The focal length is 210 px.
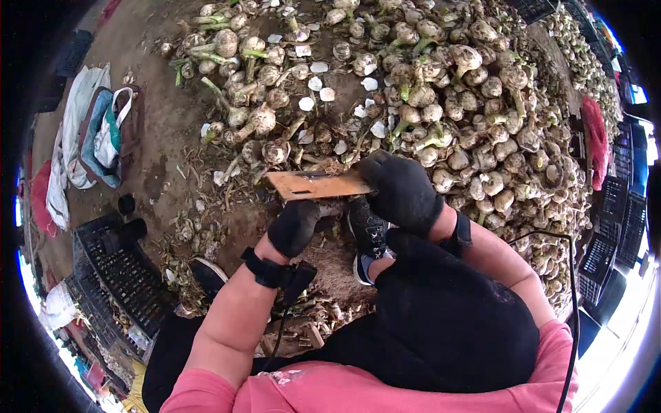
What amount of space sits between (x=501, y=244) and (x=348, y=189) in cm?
23.0

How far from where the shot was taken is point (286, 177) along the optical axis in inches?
8.60

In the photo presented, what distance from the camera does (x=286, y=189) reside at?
20.3 cm

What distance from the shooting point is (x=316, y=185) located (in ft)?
0.73

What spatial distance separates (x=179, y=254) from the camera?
0.47m

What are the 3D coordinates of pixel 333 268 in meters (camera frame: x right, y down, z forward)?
(-0.016, 0.142, 0.531)

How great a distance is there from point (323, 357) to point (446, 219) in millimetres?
338

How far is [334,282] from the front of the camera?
0.54 m

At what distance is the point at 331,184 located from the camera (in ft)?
0.77

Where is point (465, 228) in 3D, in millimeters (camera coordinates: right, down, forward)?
(163, 19, 243)

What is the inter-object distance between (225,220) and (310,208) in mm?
346

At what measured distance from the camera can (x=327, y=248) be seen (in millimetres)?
517

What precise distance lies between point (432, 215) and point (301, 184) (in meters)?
0.16

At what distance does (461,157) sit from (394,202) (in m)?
0.28

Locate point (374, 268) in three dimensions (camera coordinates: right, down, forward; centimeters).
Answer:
(7.0, 11.4, 42.1)

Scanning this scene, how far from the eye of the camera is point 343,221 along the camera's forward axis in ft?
1.66

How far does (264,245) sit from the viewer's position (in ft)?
0.88
